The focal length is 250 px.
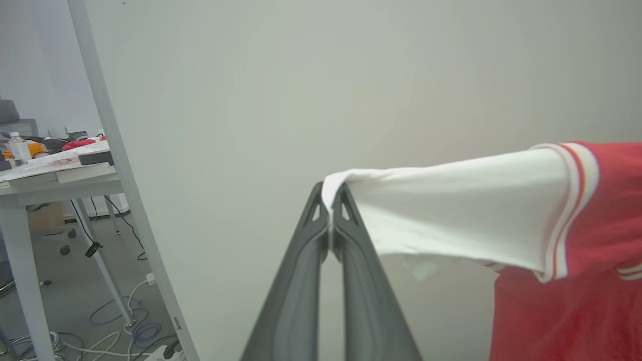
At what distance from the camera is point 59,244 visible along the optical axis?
198.1cm

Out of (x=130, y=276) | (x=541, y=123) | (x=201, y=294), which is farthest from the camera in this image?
(x=130, y=276)

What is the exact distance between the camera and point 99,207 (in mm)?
2275

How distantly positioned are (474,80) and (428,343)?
1.697 ft

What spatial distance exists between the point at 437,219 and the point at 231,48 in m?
0.346

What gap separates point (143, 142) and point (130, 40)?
5.81 inches

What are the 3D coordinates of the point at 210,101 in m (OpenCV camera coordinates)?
(-0.163, -0.106, 0.365)

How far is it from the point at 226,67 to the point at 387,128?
25.5 centimetres

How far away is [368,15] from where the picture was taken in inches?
13.14

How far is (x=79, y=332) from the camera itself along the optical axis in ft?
3.447

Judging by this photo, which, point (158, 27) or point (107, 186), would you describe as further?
point (107, 186)

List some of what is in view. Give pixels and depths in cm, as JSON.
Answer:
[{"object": "cluttered desk", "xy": [55, 175], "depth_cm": 47.4}, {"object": "pale wall panel", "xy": [350, 75], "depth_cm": 35.8}, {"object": "floor", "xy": [120, 321], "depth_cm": 111.0}]

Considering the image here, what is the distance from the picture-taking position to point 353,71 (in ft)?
1.169

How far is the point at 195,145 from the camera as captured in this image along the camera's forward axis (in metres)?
0.386

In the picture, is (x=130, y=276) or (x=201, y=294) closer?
(x=201, y=294)

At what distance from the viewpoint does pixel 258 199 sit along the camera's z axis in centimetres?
41.8

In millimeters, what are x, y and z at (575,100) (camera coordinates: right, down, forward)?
(408, -113, 371)

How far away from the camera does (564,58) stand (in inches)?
13.93
